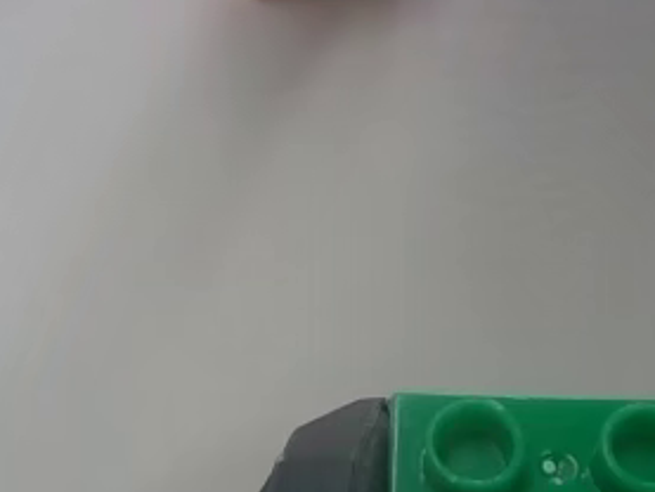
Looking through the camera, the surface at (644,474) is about 9 cm away.
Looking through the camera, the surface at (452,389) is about 13 cm away.
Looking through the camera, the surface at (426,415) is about 9 cm away.
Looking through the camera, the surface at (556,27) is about 18 cm away.
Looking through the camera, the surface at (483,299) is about 14 cm away.
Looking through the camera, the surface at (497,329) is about 13 cm away.
